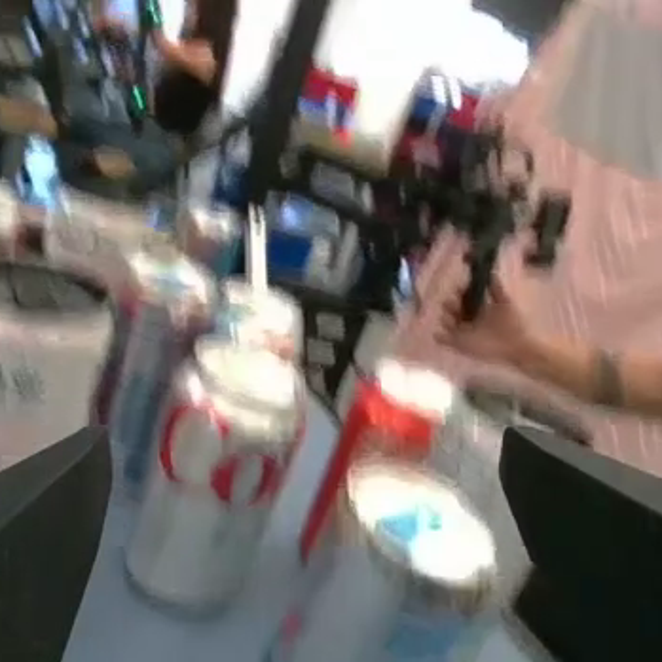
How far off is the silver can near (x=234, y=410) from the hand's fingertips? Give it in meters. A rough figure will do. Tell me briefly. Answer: Distance is 0.15 meters.
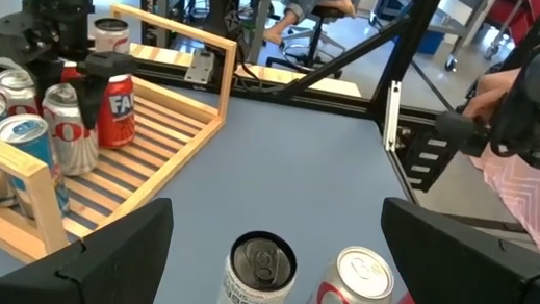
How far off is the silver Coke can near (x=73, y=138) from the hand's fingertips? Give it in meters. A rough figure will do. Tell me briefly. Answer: Distance is 0.41 meters.
